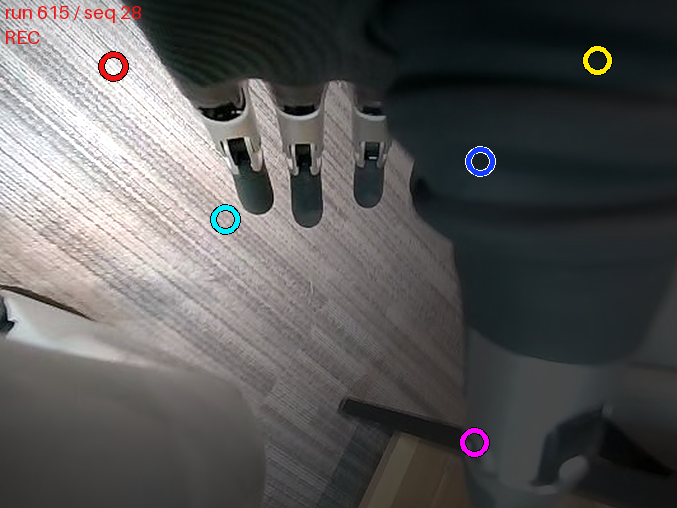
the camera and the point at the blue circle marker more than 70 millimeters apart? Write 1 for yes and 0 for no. 0
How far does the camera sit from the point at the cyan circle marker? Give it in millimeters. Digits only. 460
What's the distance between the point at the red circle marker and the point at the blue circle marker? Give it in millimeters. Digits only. 491
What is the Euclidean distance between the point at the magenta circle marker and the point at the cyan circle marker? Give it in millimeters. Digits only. 435
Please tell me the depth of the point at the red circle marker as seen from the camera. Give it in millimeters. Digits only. 416
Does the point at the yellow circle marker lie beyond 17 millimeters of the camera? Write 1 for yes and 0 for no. 1
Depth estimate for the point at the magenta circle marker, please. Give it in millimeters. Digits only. 61
